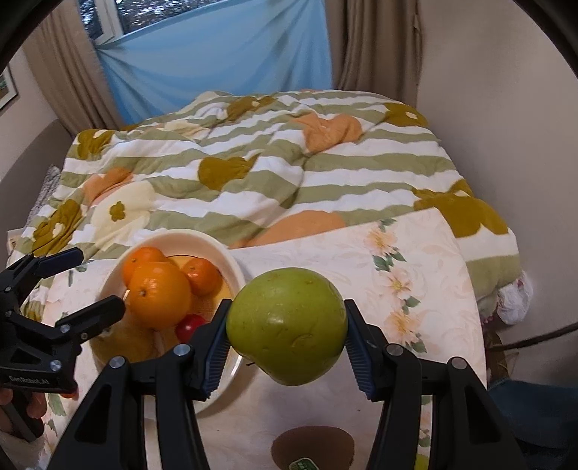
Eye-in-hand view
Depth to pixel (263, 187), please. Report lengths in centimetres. Pixel (263, 187) lies at roughly 48.8 centimetres from the camera.
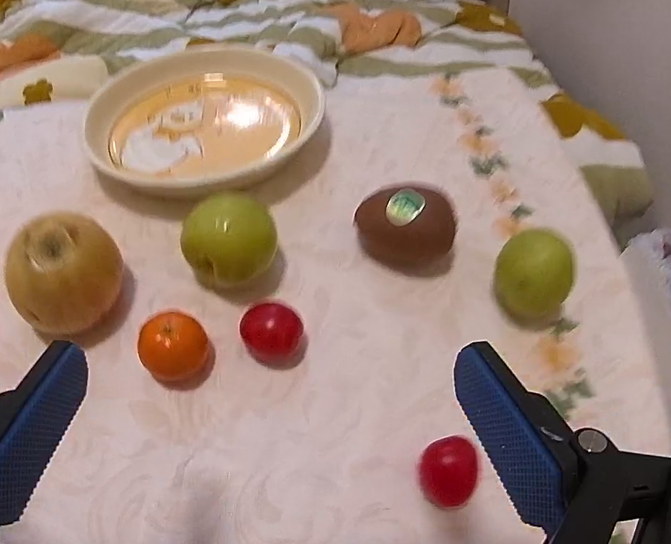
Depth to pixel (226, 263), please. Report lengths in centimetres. Pixel (226, 263) lies at roughly 22.9 centimetres from the camera.
